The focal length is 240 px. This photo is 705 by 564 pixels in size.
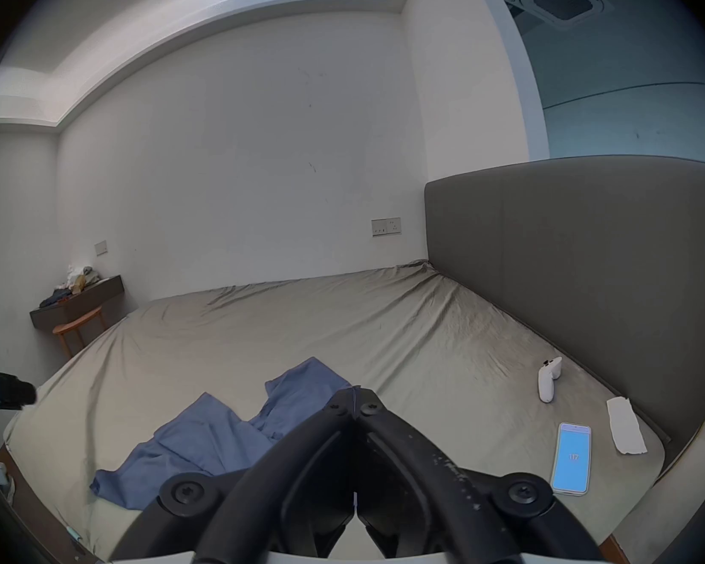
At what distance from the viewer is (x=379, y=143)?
125.5 centimetres

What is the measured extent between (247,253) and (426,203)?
43.26 inches

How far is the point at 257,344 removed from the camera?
29.40 inches

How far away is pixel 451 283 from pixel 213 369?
1.030 metres

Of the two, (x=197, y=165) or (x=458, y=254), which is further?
(x=197, y=165)

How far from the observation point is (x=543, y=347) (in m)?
0.516

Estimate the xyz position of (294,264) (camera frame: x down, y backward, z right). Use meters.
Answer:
(-0.105, -1.420, -0.346)

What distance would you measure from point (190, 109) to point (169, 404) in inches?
64.97

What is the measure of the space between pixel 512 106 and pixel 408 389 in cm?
90.6

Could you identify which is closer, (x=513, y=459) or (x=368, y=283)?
(x=513, y=459)

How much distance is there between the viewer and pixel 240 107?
111.5 cm

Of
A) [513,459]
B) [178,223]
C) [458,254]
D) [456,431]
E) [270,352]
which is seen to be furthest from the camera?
[178,223]

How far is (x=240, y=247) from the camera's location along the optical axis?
136.0 centimetres

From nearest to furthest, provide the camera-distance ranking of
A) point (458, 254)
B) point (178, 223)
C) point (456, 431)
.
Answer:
1. point (456, 431)
2. point (458, 254)
3. point (178, 223)

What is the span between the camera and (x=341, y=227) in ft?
4.540

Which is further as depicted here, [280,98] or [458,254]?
[280,98]

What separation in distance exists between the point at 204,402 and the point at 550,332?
3.044ft

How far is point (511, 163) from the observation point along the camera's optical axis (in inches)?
25.10

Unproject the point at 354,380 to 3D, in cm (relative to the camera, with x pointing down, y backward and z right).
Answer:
(23.3, -54.5, 0.4)

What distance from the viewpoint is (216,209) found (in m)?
1.280

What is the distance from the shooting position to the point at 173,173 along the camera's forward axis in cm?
117.5

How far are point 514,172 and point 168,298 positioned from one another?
1980 mm

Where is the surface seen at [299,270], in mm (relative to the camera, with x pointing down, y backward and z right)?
(-67, -1433, -322)
